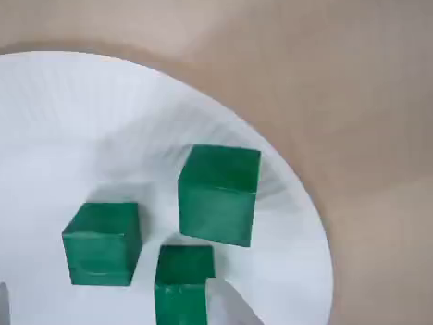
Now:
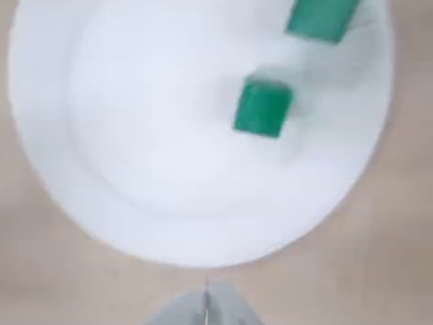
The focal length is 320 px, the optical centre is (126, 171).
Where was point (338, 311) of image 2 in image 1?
out of view
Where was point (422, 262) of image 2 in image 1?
out of view
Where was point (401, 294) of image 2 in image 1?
out of view
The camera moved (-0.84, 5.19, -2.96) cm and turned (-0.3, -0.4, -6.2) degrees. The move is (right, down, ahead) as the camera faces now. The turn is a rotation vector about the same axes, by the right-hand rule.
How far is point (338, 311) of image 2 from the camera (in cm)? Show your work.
Same point in image 1: out of view, so can't triangulate
Depth ≈ 19.8 cm
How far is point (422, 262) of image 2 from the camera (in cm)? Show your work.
Same point in image 1: out of view, so can't triangulate
Depth ≈ 17.9 cm
